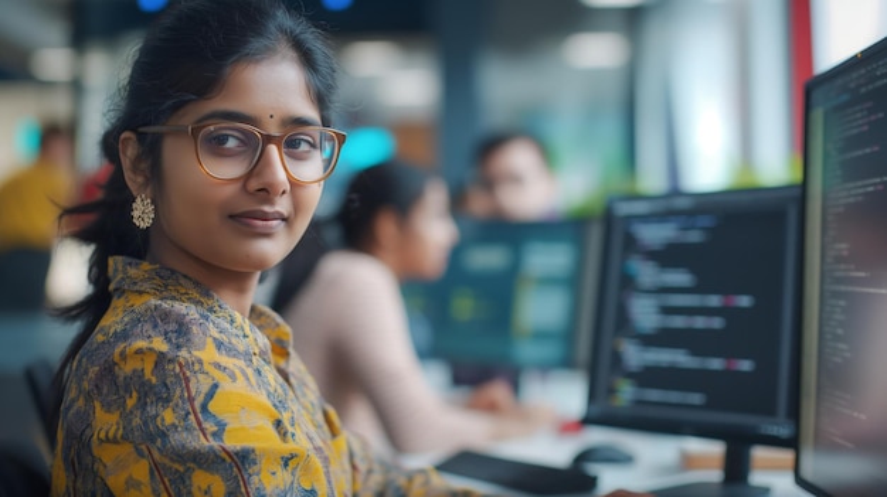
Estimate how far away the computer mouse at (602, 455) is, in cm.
177.7
